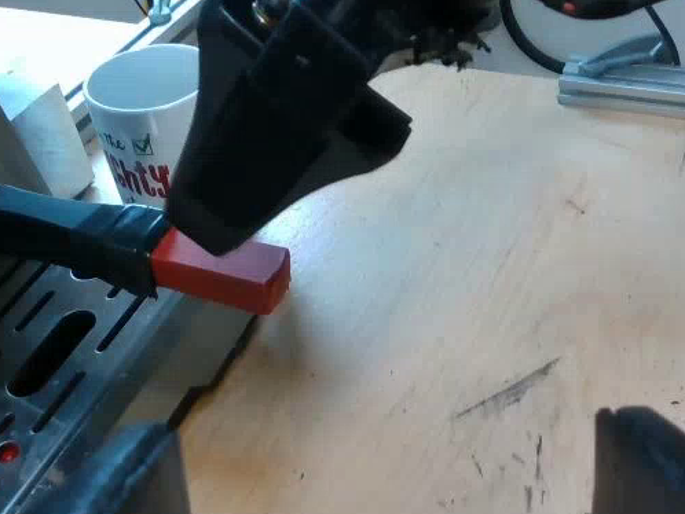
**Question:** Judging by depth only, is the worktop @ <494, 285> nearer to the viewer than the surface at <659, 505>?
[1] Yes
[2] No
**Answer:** [2] No

